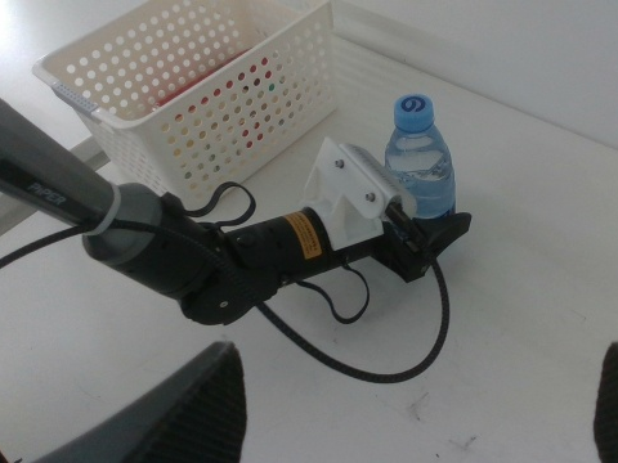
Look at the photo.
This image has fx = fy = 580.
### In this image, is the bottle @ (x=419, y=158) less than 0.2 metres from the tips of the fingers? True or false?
false

